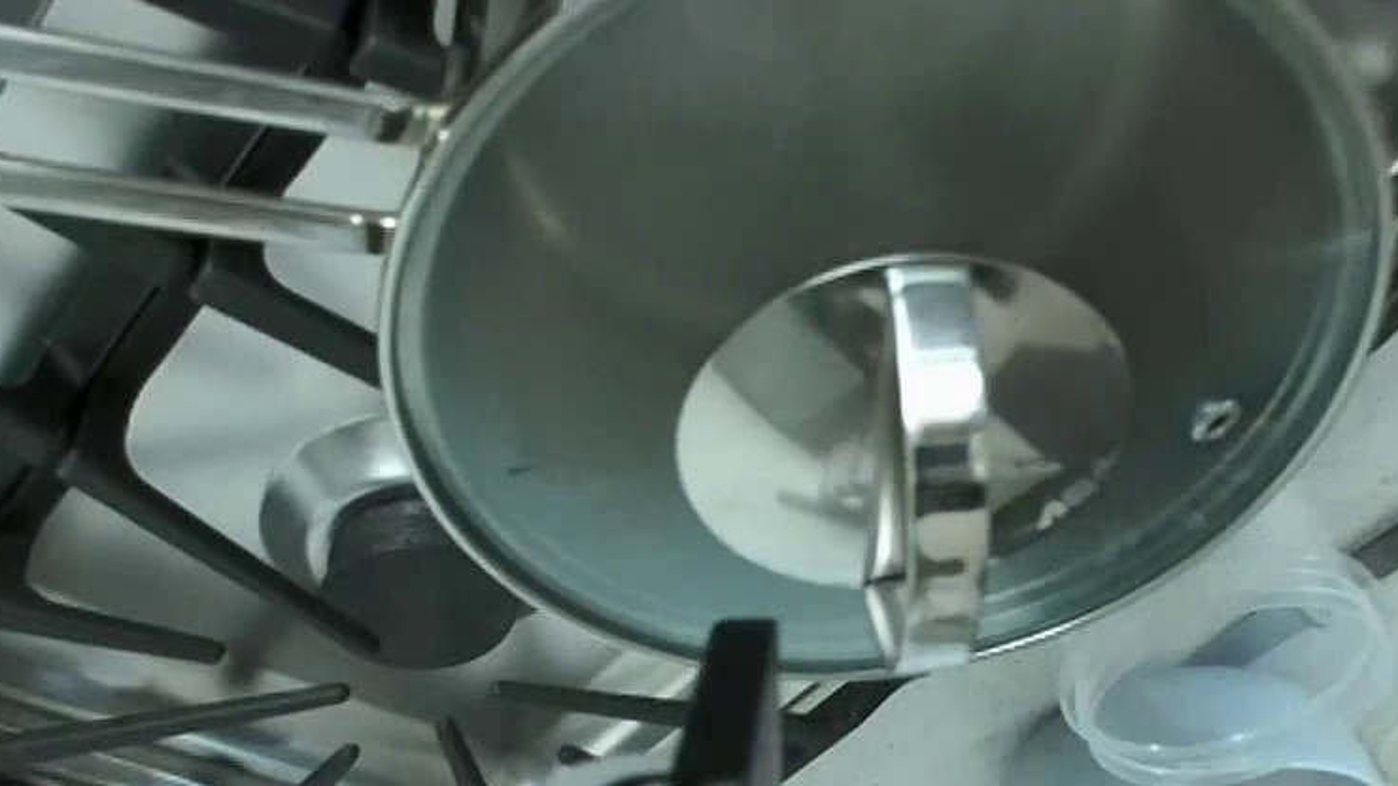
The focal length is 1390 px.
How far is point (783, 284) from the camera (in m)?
0.229
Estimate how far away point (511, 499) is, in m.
0.253
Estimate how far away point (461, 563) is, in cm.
47.7
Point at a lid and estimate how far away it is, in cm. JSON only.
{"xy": [943, 91], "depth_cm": 20.8}
